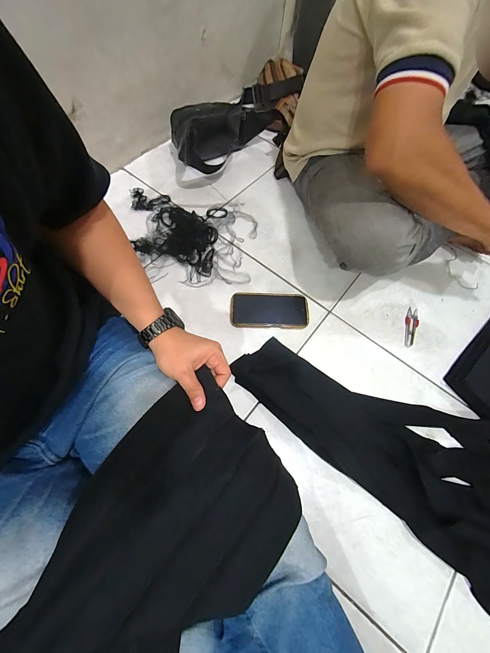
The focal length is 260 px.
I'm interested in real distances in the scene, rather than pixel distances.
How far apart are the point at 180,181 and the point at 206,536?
2.585 feet

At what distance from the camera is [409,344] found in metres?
0.55

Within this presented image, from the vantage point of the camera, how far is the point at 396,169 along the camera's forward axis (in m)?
0.35

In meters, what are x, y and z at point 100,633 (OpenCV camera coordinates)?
(-0.142, 0.302, 0.252)

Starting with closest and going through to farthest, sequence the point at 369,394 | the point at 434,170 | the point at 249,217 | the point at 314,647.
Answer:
the point at 314,647 < the point at 434,170 < the point at 369,394 < the point at 249,217

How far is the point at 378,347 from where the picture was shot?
0.55 meters

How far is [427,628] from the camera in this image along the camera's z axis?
373 millimetres

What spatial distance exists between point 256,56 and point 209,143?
1.247 feet

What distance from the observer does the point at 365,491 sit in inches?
17.25

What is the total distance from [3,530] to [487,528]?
0.65 m

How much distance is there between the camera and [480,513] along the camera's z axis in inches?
16.26

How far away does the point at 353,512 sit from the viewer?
0.43 metres

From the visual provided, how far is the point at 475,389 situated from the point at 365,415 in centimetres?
25.0

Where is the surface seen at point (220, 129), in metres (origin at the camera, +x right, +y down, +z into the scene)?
(-0.065, -0.518, 0.675)

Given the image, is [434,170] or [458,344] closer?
[434,170]

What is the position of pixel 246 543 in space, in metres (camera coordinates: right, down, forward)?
(0.002, 0.221, 0.262)

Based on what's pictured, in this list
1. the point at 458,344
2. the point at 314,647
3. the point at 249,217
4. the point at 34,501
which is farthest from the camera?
the point at 249,217

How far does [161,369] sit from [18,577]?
0.795 ft

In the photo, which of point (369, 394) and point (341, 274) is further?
point (341, 274)

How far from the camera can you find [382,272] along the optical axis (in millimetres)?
448

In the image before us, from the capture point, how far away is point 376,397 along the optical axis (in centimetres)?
50.1

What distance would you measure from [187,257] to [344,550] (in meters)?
0.63
